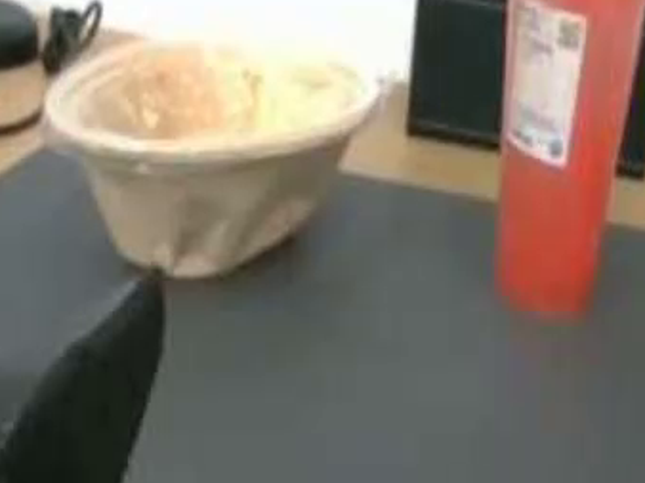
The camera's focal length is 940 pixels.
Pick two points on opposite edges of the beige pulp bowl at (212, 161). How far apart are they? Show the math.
True size ≈ 14.8 cm
Edges: (54, 146), (335, 173)
Size in pixels = √((335 - 54)² + (173 - 146)²) = 282 px
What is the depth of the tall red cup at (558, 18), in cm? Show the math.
True size ≈ 6.6 cm
Edges: (508, 17), (644, 21)
Size in pixels = √((644 - 508)² + (21 - 17)²) = 136 px
Depth = focal length · true size / size in pixels = 940 · 6.6 / 136 = 45.6 cm
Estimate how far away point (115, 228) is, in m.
0.46
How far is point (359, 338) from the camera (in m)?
0.45
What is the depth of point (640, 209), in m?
0.69
